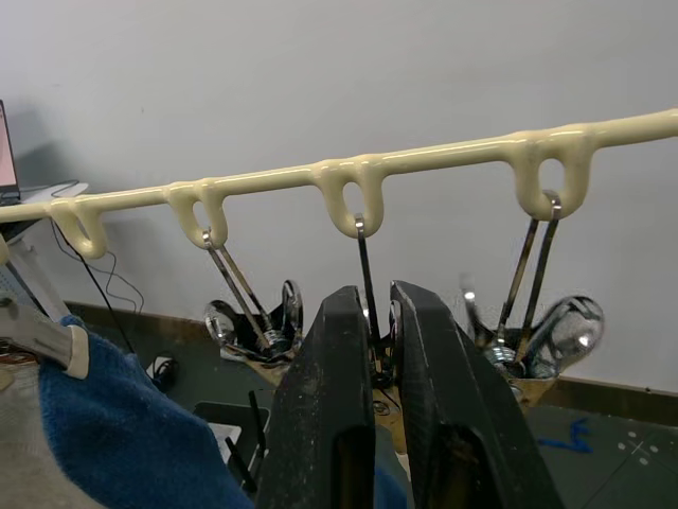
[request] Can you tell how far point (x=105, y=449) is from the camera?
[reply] 7.5 in
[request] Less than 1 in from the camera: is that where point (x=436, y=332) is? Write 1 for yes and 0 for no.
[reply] 0
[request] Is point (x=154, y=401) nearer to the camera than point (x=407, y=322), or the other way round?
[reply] Point (x=407, y=322)
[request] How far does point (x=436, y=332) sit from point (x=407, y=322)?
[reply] 0.4 in
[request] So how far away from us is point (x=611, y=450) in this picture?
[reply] 35.2 in
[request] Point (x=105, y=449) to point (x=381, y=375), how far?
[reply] 6.5 in
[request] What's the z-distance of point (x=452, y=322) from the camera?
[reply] 3.1 in
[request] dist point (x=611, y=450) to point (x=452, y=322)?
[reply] 42.7 in
